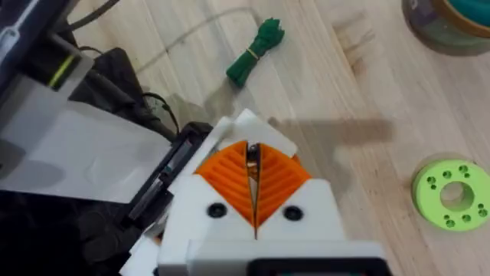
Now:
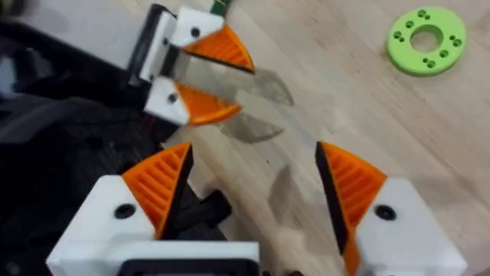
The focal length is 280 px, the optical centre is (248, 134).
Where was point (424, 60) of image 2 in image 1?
[446, 216]
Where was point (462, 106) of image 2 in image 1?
[457, 265]
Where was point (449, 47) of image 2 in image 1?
[473, 214]
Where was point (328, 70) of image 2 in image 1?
[347, 179]
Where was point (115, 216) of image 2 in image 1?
on the gripper
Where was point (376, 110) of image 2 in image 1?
[378, 238]
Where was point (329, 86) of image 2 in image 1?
[341, 196]
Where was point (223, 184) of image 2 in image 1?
hidden
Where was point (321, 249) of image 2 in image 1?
out of view
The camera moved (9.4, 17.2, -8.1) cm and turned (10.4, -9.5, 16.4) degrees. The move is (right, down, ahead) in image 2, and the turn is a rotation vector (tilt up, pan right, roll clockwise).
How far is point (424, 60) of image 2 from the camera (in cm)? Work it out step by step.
Same point in image 1: (446, 216)
Lens distortion: small
With the camera's turn undone = (446, 216) rotated by (-10.4, 9.5, -16.4) degrees = (569, 210)
Shift in y = 210 - 60 = 150 px
Pixels from centre = 210 - 134 = 76 px
Depth = (focal length * move down - pixels from centre * move ahead) / shift = (280 * 17.2 - 76 * (-8.1)) / 150 = (4816 - (-615.6)) / 150 = 5431.6 / 150 = 36.2 cm
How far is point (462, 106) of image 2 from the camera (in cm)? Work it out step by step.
Same point in image 1: (457, 265)
Lens distortion: small
With the camera's turn undone = (457, 265) rotated by (-10.4, 9.5, -16.4) degrees = (616, 270)
Shift in y = 270 - 106 = 164 px
Pixels from centre = 270 - 134 = 136 px
Depth = (focal length * move down - pixels from centre * move ahead) / shift = (280 * 17.2 - 136 * (-8.1)) / 164 = (4816 - (-1101.6)) / 164 = 5917.6 / 164 = 36.1 cm
